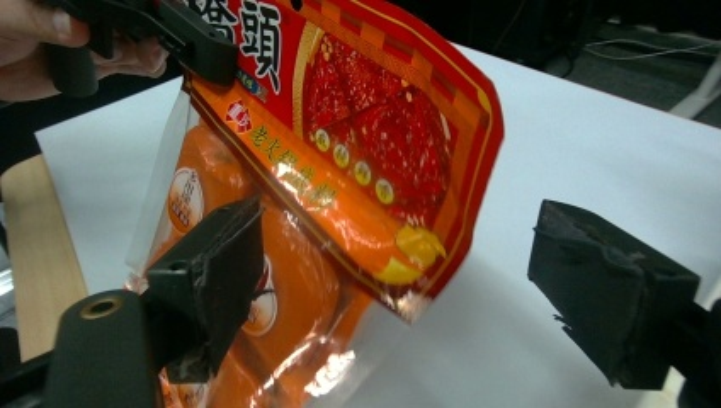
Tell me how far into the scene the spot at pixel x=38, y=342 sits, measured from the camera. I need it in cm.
About 28 cm.

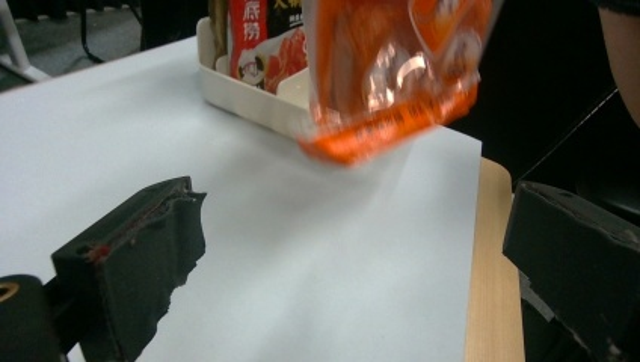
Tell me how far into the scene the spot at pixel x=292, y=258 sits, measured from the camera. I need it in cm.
About 27 cm.

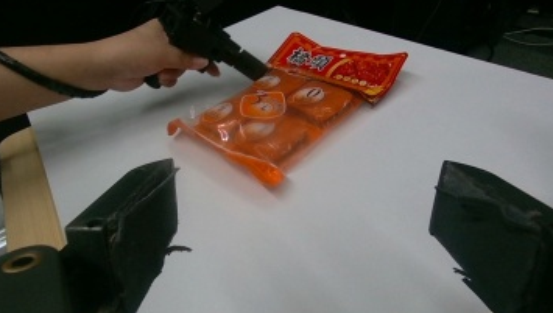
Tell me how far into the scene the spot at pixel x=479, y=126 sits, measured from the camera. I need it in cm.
About 33 cm.

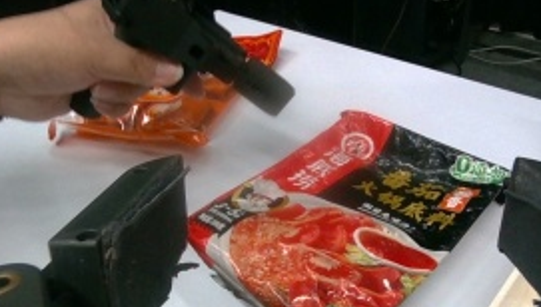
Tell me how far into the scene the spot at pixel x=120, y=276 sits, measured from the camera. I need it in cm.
About 7 cm.

